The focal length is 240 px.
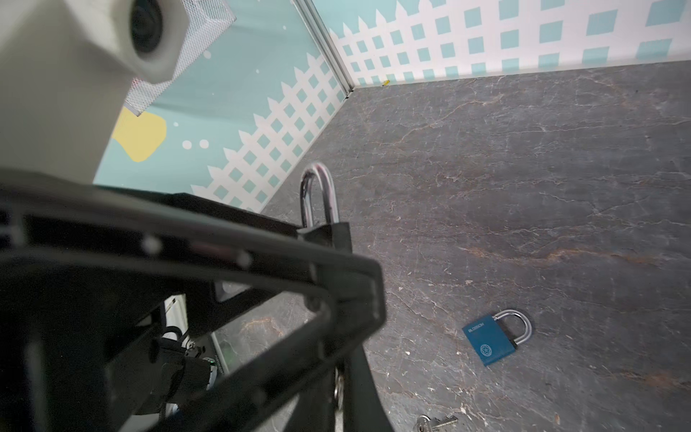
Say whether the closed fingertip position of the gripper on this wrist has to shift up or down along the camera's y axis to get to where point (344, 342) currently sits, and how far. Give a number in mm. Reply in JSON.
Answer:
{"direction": "up", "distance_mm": 20}

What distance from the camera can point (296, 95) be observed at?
2.416ft

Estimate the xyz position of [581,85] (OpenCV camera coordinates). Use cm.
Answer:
(36.7, -17.1, 36.5)

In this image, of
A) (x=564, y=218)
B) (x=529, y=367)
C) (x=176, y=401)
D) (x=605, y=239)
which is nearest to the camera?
(x=529, y=367)

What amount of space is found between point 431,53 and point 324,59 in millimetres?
345

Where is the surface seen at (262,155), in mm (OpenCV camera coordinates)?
(-228, -142, 714)

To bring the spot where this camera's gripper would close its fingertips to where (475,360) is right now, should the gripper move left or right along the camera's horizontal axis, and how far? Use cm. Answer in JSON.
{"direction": "right", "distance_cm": 14.9}

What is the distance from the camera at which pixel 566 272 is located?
26.2 cm

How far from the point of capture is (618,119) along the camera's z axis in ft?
1.030

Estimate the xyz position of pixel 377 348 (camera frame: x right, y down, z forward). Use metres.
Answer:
(0.051, 0.176, 0.321)

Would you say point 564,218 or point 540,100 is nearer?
point 564,218

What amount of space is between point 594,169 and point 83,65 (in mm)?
455

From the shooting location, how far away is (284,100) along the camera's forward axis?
2.349ft

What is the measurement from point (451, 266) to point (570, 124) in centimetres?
25.7

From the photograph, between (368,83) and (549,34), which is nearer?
(549,34)

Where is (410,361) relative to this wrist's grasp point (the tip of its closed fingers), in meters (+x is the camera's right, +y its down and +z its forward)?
(0.087, 0.126, 0.199)

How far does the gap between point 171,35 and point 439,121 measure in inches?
19.16

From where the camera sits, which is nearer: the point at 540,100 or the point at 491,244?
the point at 491,244

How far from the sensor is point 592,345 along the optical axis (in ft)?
0.737

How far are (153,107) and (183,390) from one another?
0.523 metres

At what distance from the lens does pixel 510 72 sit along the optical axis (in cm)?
48.7

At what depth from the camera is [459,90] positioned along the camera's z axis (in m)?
0.504

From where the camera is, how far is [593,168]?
300 mm

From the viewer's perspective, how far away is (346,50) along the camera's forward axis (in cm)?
72.7

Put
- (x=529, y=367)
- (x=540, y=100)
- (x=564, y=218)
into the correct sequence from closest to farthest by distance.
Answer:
(x=529, y=367) → (x=564, y=218) → (x=540, y=100)

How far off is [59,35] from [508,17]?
58.7 centimetres

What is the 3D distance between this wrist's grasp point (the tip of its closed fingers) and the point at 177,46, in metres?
0.126
